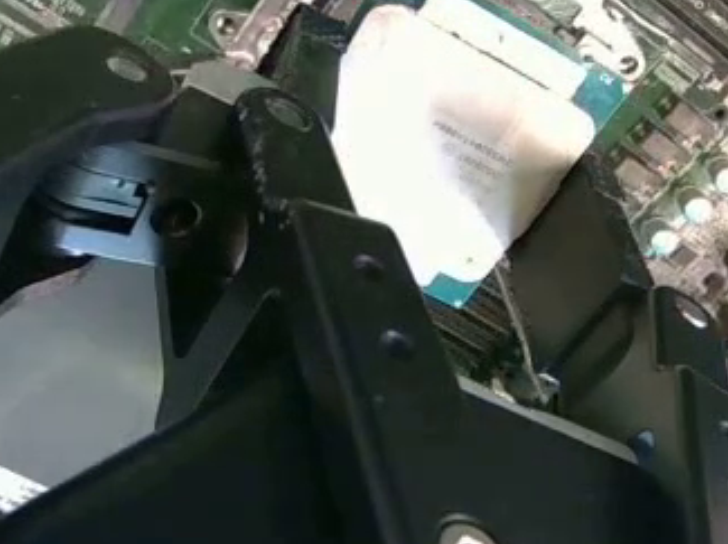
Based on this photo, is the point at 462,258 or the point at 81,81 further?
the point at 462,258

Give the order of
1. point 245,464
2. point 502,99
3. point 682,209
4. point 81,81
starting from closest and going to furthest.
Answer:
point 245,464 → point 81,81 → point 502,99 → point 682,209

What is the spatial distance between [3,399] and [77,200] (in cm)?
10.7

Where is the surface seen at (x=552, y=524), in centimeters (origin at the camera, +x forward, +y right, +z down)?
(8.3, 1.7, 2.3)

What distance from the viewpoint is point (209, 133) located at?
0.114 metres

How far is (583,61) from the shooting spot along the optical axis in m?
0.141

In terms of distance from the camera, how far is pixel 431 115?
0.144m

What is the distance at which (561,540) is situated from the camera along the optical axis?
0.082 metres

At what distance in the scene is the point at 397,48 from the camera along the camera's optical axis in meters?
0.137

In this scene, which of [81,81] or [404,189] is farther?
[404,189]

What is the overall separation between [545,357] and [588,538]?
0.185 ft

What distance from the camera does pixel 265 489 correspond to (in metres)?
0.073

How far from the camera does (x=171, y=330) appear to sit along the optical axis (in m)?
0.110

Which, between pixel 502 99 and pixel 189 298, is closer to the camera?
pixel 189 298

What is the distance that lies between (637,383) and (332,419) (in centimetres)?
5.2

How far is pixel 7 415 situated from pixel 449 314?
0.457 ft

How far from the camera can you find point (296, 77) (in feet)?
0.438

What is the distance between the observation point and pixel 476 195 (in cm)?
15.2

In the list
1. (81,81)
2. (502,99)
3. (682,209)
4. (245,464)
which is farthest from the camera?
(682,209)

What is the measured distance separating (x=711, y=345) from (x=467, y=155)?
50 mm

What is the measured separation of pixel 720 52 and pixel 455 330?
0.384 feet

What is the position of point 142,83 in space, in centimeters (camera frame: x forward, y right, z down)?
(10.5, -2.7, -2.3)

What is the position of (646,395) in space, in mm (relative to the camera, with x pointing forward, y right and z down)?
(108, 34, 15)
